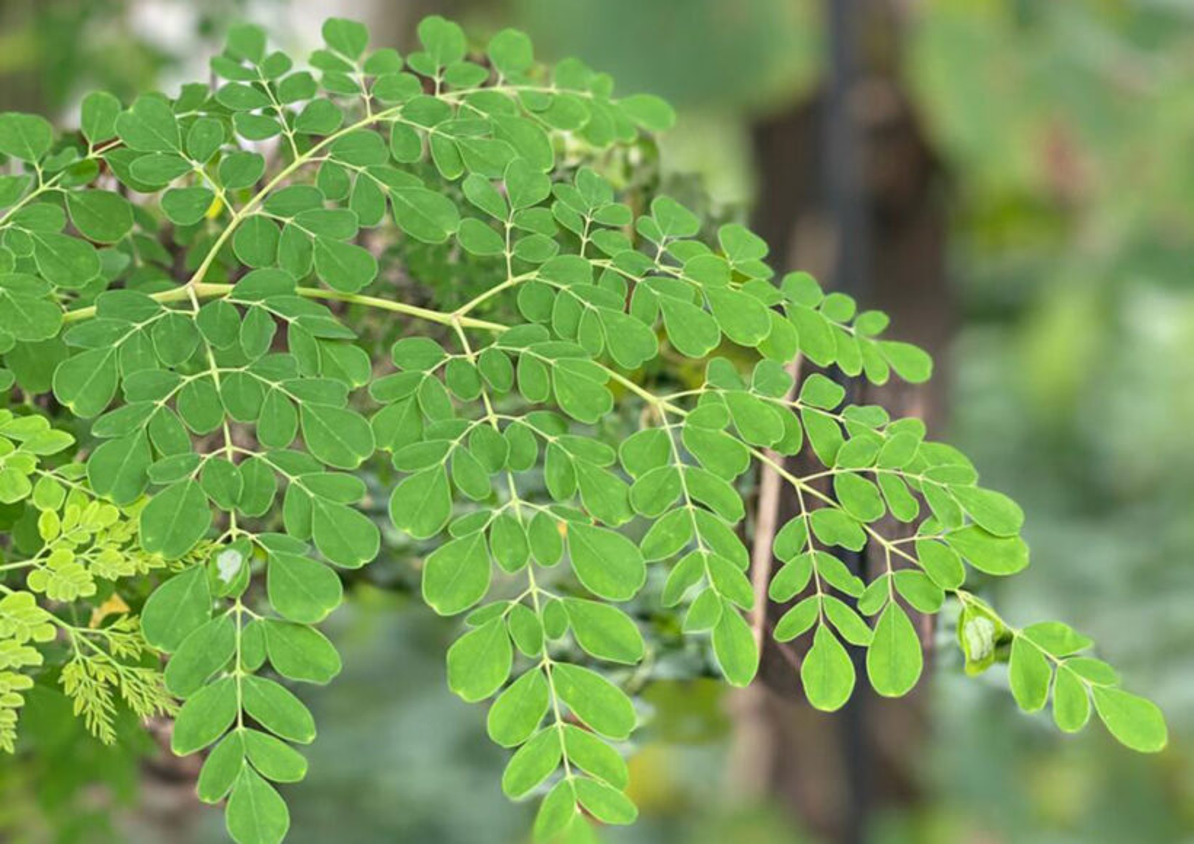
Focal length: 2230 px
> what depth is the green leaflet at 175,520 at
53.3cm
